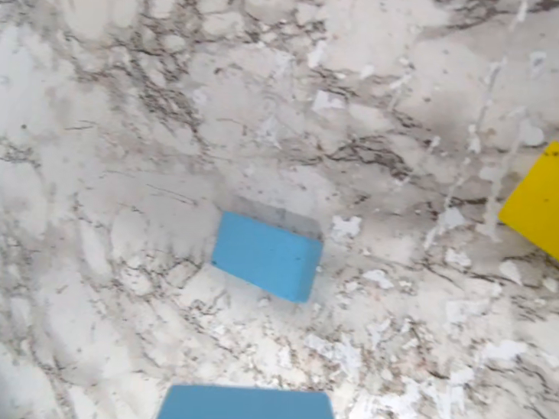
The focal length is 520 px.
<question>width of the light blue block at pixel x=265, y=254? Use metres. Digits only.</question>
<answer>0.028</answer>
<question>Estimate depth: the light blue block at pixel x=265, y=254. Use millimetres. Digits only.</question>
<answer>255</answer>
